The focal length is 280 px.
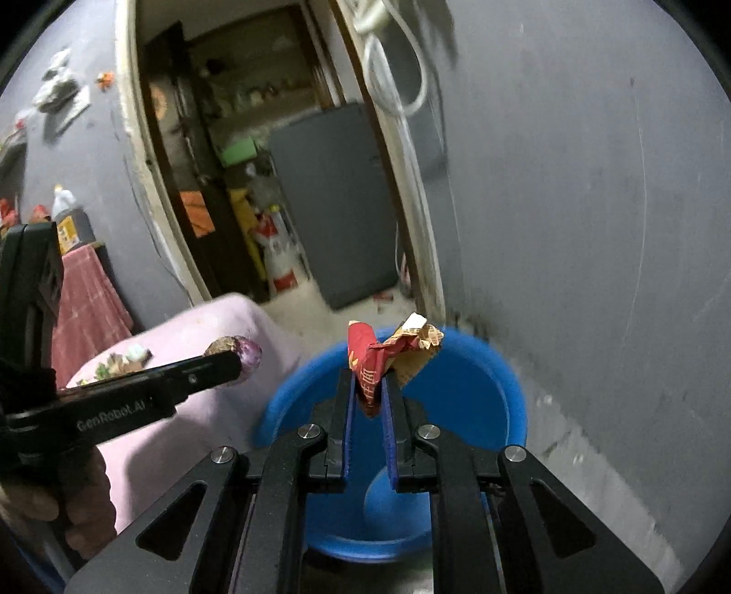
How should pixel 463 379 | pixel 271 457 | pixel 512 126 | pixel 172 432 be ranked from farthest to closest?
1. pixel 512 126
2. pixel 463 379
3. pixel 172 432
4. pixel 271 457

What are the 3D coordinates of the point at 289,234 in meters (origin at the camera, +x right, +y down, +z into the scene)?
(-0.443, -0.427, 1.627)

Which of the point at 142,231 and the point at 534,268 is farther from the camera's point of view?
the point at 142,231

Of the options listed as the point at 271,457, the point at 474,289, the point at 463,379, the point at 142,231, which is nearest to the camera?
the point at 271,457

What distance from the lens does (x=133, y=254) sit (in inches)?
24.17

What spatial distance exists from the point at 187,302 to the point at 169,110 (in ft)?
4.151

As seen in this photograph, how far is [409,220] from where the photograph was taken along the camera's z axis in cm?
82.3

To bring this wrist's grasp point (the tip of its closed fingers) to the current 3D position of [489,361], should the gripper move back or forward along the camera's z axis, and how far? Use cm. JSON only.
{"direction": "forward", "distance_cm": 12.8}

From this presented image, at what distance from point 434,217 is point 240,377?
76.8 cm

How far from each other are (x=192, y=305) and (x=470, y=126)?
90.8 cm

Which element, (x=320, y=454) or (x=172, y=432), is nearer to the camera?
(x=320, y=454)

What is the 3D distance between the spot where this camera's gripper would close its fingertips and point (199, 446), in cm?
15.0

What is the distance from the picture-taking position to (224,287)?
60.23 inches

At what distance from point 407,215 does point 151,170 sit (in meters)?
0.786

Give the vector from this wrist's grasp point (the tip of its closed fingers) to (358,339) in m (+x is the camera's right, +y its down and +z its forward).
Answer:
(-0.003, -0.020, 0.008)

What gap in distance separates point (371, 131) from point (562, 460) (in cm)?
126.1

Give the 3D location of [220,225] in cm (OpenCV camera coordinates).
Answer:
(-79.5, -44.1, 138.0)

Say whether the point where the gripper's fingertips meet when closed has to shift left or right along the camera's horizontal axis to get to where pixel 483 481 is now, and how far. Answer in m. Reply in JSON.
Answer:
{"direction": "right", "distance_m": 0.033}

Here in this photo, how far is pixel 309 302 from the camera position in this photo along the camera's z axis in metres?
1.469

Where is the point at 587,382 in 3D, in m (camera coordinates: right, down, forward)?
(0.483, 0.167, 0.442)

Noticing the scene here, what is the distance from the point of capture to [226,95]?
1375mm

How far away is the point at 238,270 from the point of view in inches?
59.44

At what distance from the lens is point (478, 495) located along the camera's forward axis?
0.166 feet

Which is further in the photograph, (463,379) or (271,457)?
(463,379)

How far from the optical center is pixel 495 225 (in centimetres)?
62.4

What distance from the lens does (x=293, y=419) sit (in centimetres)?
30.4

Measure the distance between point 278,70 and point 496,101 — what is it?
179.6 cm
